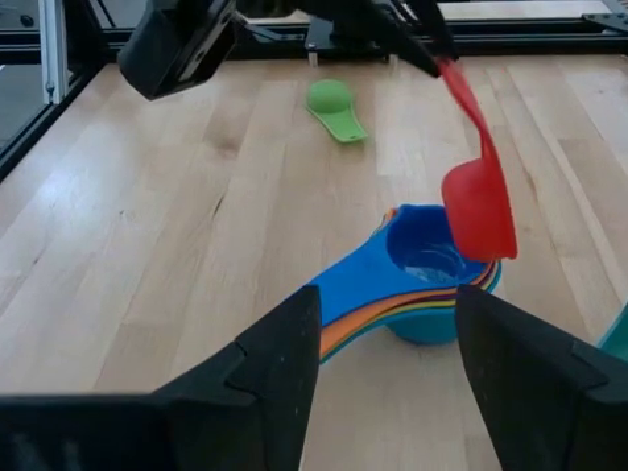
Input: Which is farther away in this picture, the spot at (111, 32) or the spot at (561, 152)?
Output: The spot at (111, 32).
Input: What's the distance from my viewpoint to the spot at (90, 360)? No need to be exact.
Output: Around 0.30 meters.
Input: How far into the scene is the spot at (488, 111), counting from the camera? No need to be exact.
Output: Around 0.46 meters.
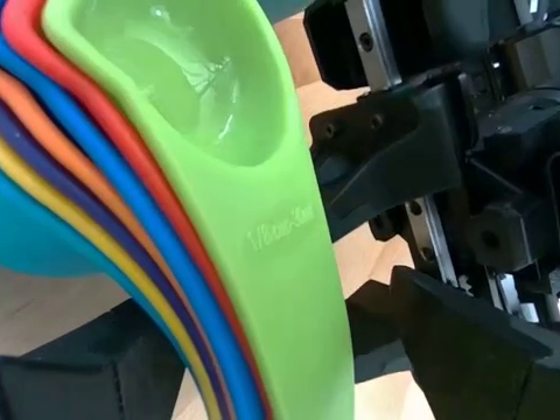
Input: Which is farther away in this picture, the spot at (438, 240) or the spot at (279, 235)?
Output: The spot at (438, 240).
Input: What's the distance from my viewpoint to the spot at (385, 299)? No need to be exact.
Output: Around 0.15 meters.
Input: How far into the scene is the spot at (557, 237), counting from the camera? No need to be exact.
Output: Around 0.12 meters.
